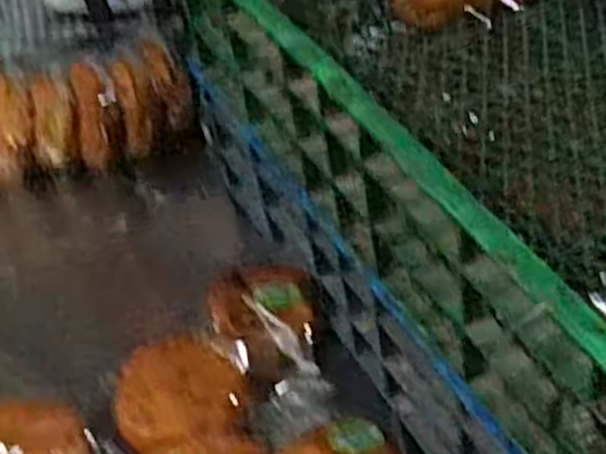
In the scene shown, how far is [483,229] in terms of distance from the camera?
1.295ft

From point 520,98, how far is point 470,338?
340 millimetres

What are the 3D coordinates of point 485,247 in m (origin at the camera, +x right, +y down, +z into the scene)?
(0.085, 0.009, 0.391)

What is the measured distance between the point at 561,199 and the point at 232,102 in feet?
0.93

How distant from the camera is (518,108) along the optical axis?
72.2 cm

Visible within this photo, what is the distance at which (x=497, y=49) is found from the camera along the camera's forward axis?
30.87 inches

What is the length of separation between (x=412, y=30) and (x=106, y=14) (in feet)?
1.73

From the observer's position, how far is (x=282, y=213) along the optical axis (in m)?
0.72

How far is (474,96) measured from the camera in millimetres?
740

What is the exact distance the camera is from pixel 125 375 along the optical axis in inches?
25.68

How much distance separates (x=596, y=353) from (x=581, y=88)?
44.8cm

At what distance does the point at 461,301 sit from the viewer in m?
0.45

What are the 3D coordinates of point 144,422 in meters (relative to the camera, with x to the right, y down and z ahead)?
(-0.107, 0.139, 0.632)

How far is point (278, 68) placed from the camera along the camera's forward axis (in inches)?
22.83

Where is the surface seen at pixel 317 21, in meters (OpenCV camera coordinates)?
(0.018, -0.201, 0.855)

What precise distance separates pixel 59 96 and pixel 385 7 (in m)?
0.33

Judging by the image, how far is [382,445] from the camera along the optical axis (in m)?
0.58
